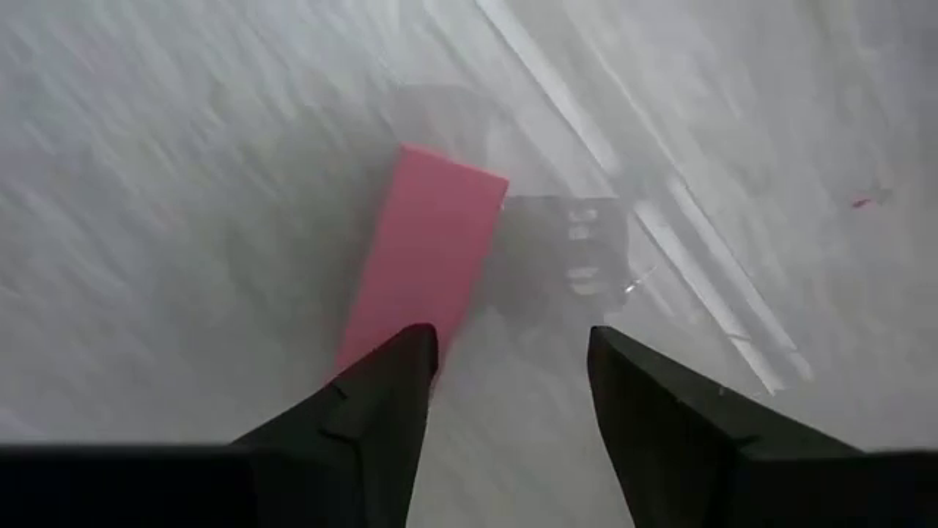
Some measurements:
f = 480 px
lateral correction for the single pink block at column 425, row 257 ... 0.020 meters left
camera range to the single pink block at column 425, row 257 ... 0.106 meters
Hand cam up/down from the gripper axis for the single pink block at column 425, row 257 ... Up
